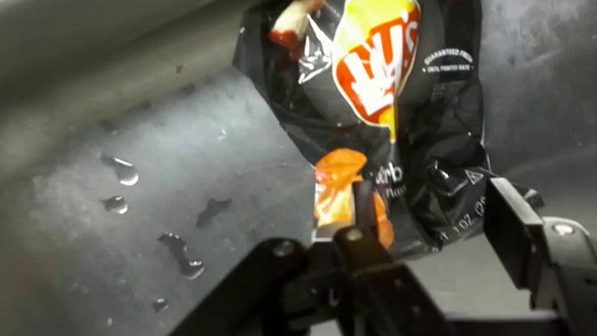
In this image, the depth of the surface at (261, 109) is roughly 24.3 cm.
In this image, the depth of the surface at (585, 114) is roughly 20.9 cm.
In this image, the depth of the surface at (206, 32) is roughly 23.1 cm.
In this image, the depth of the surface at (539, 19) is roughly 20.2 cm.
In this image, the depth of the surface at (274, 136) is roughly 24.7 cm.
